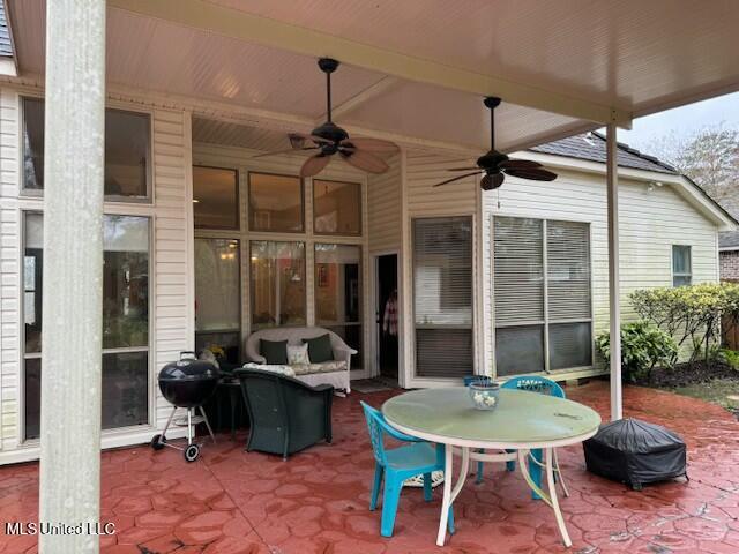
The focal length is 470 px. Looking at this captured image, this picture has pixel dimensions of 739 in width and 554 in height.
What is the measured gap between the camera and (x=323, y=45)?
3.48m

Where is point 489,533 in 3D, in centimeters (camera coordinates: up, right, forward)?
(-161, 75, 296)

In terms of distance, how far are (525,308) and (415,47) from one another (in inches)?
183

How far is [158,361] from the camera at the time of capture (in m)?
4.71

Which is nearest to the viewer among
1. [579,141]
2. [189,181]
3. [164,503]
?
[164,503]

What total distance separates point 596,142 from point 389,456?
790 cm

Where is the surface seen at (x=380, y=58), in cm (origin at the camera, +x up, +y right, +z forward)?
(172, 9, 371)

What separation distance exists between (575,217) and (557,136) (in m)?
2.31

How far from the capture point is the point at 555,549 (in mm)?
2762

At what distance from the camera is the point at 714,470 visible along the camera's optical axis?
3.94 meters

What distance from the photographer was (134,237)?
4672 millimetres

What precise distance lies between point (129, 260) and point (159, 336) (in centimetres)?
81

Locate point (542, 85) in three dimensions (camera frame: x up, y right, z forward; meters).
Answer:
(1.81, 1.64, 4.47)

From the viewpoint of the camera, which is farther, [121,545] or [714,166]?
[714,166]

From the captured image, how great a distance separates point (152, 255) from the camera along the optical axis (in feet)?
15.5

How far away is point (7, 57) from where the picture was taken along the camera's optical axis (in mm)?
3941

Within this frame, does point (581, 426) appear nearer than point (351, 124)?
Yes

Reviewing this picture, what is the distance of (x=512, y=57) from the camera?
3895mm

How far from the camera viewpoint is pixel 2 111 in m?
4.16

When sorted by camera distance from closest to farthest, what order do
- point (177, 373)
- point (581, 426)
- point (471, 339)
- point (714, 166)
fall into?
point (581, 426) → point (177, 373) → point (471, 339) → point (714, 166)

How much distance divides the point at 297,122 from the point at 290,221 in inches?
87.3

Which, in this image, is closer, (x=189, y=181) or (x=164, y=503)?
(x=164, y=503)

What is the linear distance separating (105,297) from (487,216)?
16.4 feet
